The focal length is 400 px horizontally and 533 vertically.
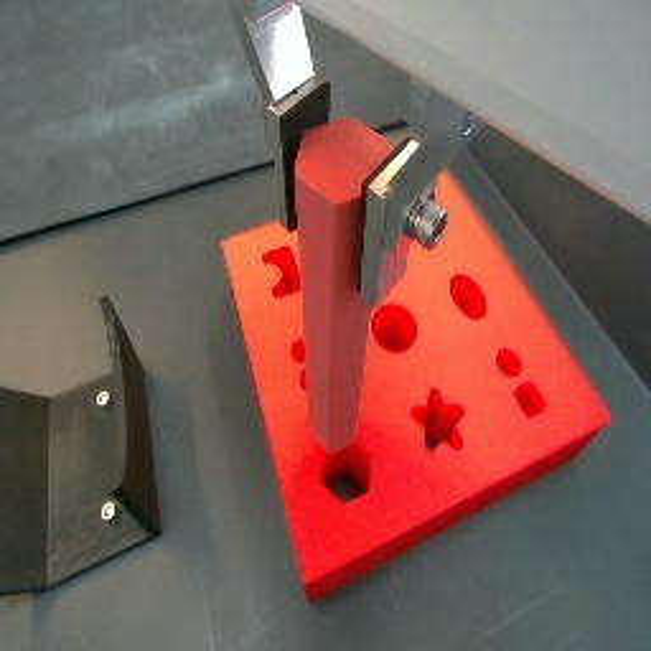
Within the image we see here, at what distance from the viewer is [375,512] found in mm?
245

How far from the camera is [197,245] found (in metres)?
0.419

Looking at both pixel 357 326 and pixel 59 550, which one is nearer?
pixel 357 326

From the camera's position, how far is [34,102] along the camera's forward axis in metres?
0.421

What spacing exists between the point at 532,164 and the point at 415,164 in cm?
36.9

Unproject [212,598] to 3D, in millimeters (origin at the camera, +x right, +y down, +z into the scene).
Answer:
(-72, 139, 267)

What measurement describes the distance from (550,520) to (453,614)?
9.3 centimetres

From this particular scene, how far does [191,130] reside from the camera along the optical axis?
0.453 m

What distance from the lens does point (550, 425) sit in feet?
0.889

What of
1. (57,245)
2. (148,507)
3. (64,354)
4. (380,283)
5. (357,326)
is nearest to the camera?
(380,283)

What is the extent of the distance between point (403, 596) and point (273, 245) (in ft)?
0.758

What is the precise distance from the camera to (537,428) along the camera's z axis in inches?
10.62

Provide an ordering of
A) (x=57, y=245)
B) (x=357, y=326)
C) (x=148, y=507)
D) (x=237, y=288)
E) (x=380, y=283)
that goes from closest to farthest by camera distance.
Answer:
1. (x=380, y=283)
2. (x=357, y=326)
3. (x=148, y=507)
4. (x=237, y=288)
5. (x=57, y=245)

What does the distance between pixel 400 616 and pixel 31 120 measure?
0.504 m

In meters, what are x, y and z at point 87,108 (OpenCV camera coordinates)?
(-0.253, -0.179, 0.432)

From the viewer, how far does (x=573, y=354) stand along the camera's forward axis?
14.00 inches

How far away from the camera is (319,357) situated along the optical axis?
181mm

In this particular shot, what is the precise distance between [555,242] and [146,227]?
1.409 ft

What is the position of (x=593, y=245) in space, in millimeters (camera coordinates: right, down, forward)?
(252, -55, 359)

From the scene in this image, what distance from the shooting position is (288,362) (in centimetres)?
29.4

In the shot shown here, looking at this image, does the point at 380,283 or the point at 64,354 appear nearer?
the point at 380,283

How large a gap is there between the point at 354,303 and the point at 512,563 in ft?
0.712

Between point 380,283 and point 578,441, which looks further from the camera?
point 578,441
